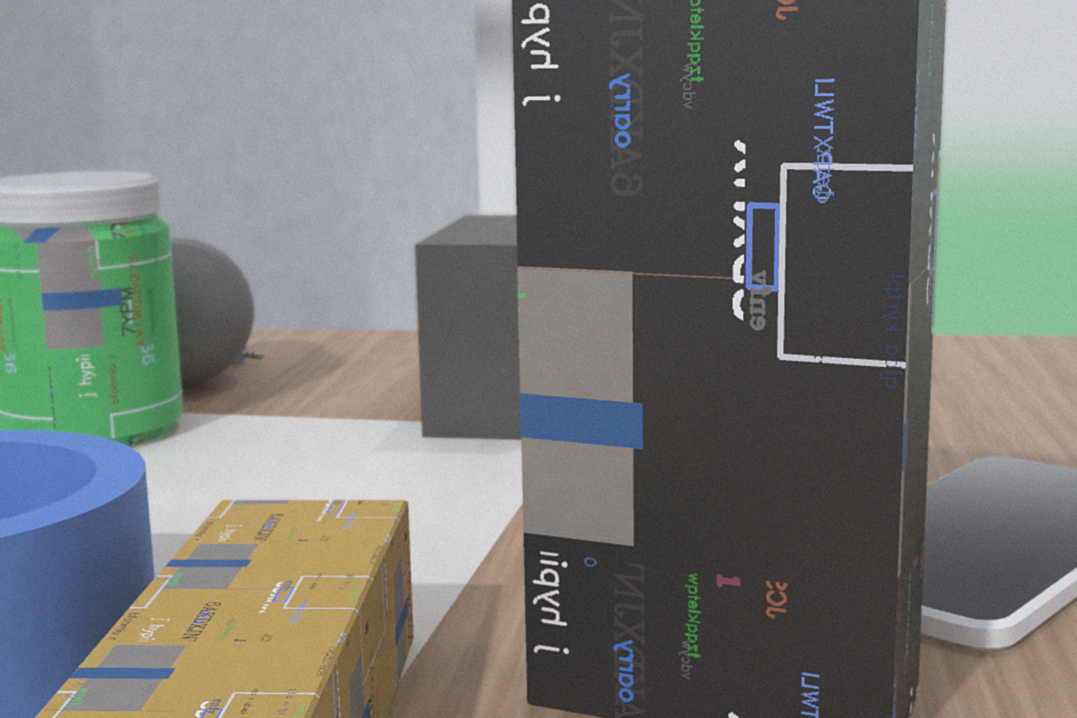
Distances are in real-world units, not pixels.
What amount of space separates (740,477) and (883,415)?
0.108 ft

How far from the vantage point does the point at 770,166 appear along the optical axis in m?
0.29

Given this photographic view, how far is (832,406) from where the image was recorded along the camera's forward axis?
0.29 meters

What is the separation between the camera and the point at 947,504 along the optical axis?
444 millimetres

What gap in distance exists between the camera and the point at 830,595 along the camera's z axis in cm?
29.9

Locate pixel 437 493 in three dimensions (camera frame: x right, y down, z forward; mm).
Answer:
(-34, 46, 491)

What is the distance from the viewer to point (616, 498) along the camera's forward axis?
0.31m

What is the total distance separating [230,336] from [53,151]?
353.2 cm

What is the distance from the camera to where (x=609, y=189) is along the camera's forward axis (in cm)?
30.0

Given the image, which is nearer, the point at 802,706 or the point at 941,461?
the point at 802,706

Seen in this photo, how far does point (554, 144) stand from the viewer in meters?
0.30

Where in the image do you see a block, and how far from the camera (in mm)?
(469, 329), 548 mm

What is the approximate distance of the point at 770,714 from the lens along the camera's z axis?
1.018 ft

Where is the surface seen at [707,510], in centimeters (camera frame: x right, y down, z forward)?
(3.6, 3.2, 30.6)

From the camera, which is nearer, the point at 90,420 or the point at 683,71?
the point at 683,71

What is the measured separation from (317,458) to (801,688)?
269mm

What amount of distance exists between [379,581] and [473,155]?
547.8cm

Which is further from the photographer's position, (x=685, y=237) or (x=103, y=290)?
(x=103, y=290)
